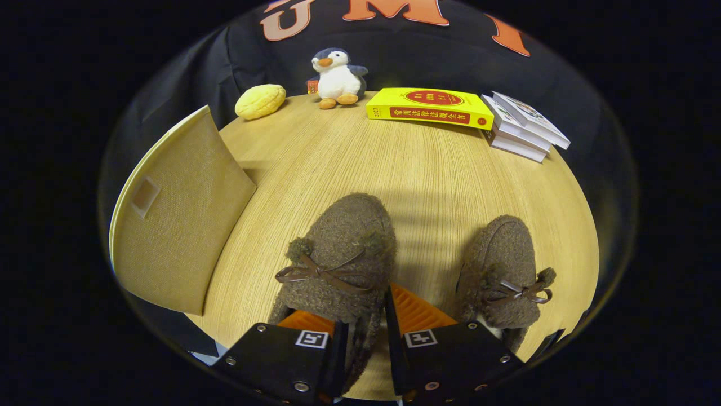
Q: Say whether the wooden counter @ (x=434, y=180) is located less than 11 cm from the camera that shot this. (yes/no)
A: no
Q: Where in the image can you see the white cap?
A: I can't see the white cap here.
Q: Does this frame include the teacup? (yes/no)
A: no
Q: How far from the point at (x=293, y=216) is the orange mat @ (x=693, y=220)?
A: I don't see an orange mat.
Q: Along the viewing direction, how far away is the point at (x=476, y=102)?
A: 29.2 cm
